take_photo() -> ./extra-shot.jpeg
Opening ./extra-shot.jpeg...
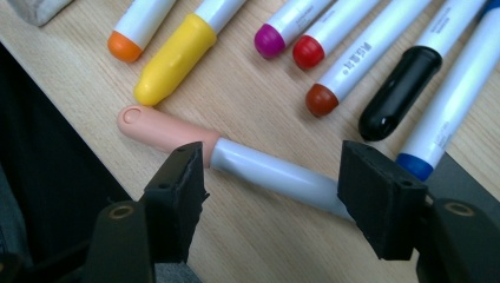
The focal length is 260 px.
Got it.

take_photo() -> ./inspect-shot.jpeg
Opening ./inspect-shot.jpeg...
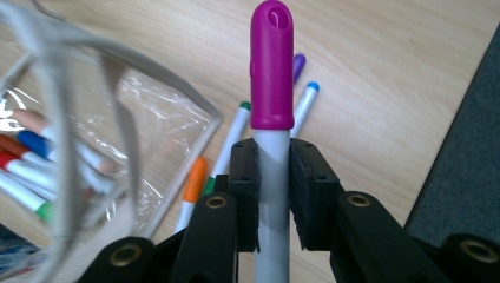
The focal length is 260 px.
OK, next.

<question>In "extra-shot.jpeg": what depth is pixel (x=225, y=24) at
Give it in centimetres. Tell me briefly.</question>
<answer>Maybe 12.6 cm.</answer>
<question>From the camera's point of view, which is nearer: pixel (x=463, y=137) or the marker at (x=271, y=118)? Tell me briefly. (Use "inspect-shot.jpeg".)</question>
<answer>The marker at (x=271, y=118), I think.</answer>
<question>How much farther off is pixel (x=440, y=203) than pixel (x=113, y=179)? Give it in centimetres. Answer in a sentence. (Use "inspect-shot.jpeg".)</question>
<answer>Pixel (x=440, y=203) is 57.9 cm farther back.</answer>
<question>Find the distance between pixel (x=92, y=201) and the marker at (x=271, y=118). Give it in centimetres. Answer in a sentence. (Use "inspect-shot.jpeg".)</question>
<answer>The distance is about 26.1 cm.</answer>
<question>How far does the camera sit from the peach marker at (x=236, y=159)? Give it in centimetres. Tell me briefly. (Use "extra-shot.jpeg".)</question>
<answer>11.7 cm, roughly.</answer>
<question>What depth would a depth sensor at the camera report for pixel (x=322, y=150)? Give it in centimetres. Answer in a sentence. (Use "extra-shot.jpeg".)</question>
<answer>It's about 12.7 cm away.</answer>
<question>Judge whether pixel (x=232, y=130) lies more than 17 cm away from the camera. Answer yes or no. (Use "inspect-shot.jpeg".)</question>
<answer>yes</answer>
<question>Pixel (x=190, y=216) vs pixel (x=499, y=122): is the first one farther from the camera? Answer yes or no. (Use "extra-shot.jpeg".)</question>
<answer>no</answer>
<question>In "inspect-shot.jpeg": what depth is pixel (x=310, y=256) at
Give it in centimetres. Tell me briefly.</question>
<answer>26.3 cm or so.</answer>
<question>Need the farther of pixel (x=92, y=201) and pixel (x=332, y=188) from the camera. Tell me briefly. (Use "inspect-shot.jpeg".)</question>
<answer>pixel (x=92, y=201)</answer>
